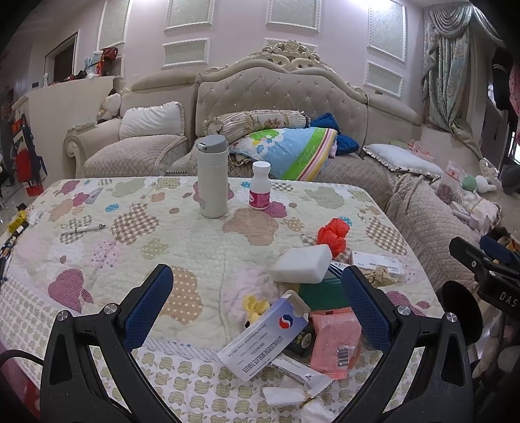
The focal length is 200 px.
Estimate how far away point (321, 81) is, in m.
1.32
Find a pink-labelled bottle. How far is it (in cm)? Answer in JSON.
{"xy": [260, 185], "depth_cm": 44.7}
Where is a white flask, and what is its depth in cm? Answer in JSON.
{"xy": [212, 177], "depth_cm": 38.3}
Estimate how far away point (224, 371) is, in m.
0.18
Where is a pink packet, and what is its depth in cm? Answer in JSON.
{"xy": [335, 341], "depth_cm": 18.7}
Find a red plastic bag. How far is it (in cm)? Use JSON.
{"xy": [335, 235], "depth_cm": 34.3}
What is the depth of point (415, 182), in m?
1.01
